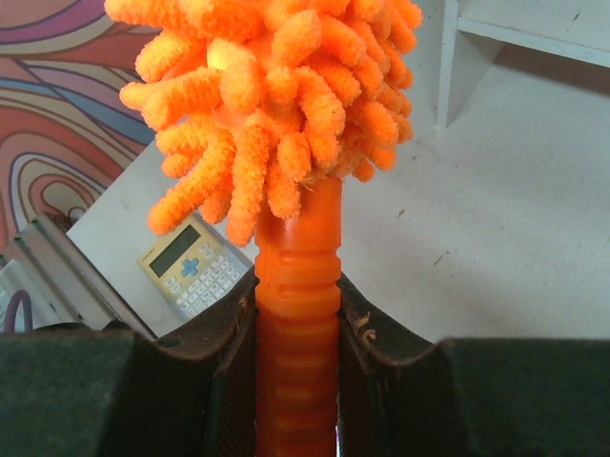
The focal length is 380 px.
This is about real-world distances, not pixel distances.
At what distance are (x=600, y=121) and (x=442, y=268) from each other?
0.200 metres

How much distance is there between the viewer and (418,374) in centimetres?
4.3

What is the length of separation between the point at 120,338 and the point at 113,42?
1.738 feet

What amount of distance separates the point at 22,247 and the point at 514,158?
1.872 ft

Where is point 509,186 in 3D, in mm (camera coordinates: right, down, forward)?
(184, -42, 337)

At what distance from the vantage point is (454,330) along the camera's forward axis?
0.300 meters

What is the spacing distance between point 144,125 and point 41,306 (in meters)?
0.273

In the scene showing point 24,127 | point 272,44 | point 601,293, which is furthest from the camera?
point 24,127

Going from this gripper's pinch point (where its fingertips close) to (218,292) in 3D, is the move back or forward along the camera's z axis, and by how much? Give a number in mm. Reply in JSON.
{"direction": "forward", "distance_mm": 202}

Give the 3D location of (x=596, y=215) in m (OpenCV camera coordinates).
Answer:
(0.240, -0.014, 0.307)

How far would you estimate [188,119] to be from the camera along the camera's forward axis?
9.3 cm

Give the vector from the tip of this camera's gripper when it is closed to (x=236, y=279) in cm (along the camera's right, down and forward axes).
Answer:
(-6.1, 2.6, 20.3)

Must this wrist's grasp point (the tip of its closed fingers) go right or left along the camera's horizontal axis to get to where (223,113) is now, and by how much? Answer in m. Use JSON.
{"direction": "left", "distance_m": 0.017}

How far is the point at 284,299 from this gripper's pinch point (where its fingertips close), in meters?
0.048

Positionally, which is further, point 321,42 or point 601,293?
point 601,293

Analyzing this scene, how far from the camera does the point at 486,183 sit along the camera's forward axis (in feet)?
1.128

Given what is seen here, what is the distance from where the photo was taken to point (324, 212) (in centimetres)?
10.1

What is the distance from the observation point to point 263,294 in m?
0.105

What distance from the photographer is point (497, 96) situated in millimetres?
378

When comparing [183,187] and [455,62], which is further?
[455,62]

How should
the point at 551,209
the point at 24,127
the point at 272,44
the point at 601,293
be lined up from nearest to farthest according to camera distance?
the point at 272,44 → the point at 601,293 → the point at 551,209 → the point at 24,127

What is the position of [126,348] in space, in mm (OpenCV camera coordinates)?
(-17, 11, 36)

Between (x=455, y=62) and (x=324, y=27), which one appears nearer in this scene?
(x=324, y=27)

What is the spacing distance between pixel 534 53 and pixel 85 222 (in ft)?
1.773

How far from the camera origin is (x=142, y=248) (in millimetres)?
419

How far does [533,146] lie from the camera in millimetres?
347

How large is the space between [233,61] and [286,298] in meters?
0.060
